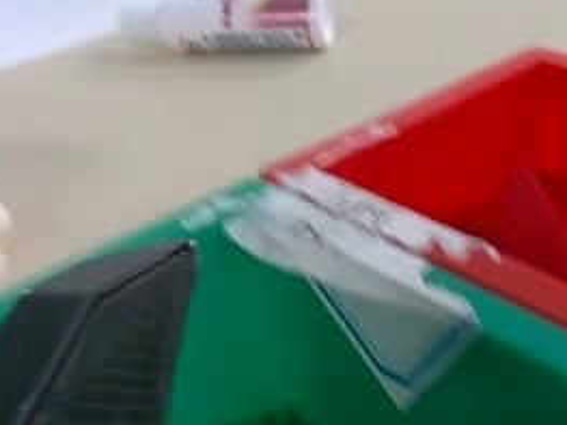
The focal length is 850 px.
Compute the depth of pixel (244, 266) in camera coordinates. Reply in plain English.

Seen from the camera, pixel (244, 266) lies at a depth of 9.1 inches.

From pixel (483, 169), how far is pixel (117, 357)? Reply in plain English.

The distance separating pixel (483, 169) and pixel (117, 357) is roughly 9.0 inches.

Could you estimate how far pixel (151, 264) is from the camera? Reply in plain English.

In camera coordinates, pixel (151, 264) has a depth of 3.7 inches.

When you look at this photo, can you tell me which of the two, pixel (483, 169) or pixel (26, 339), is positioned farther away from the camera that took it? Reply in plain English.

Between pixel (483, 169) and pixel (26, 339), the one lying at greater depth is pixel (483, 169).

